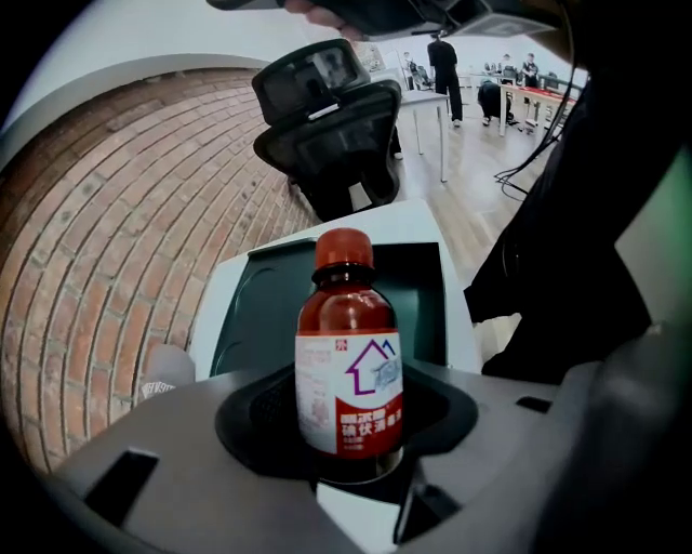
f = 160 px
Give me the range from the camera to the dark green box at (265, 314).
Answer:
Roughly 18.2 centimetres.
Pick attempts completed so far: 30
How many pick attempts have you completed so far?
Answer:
I have completed 30 pick attempts so far.
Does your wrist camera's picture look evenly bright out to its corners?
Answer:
No, the corners are dark while the middle is well lit.
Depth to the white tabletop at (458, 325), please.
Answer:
Roughly 15.8 centimetres.
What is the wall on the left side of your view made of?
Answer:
Reddish-brown bricks
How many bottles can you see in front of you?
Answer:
There is one bottle.
